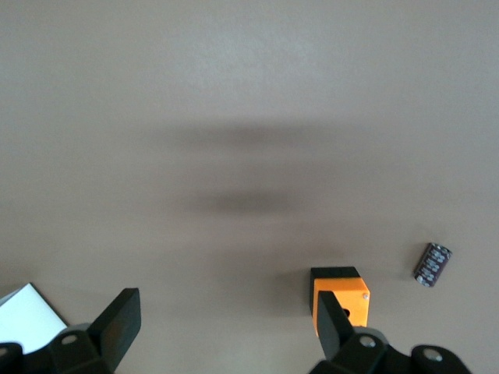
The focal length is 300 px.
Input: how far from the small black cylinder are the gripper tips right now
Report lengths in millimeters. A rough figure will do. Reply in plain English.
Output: approx 403 mm
